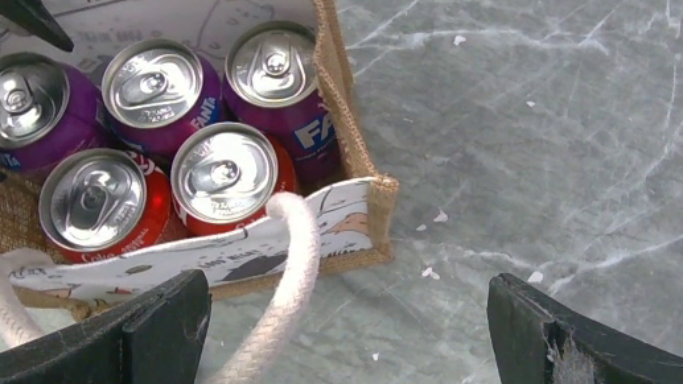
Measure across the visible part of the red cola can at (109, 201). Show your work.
Actual size ≈ 6.3 cm
Edge pixels: (40, 220), (170, 185)
Size in the image = √((170 − 40)² + (220 − 185)²) = 135 px
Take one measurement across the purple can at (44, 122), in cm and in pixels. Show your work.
Actual size ≈ 6.0 cm
Edge pixels: (20, 171), (72, 67)
Size in the image = √((72 − 20)² + (171 − 67)²) = 116 px
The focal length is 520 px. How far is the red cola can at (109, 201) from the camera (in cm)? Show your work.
Depth = focal length × actual size ÷ size in the image = 520 × 6.3 ÷ 135 = 24.3 cm
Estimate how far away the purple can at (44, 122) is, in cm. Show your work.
Depth = focal length × actual size ÷ size in the image = 520 × 6.0 ÷ 116 = 26.9 cm
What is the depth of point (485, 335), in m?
0.350
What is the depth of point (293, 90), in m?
0.272
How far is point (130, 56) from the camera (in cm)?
28.0
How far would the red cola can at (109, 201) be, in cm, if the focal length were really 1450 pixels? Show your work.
Depth = focal length × actual size ÷ size in the image = 1450 × 6.3 ÷ 135 = 67.7 cm
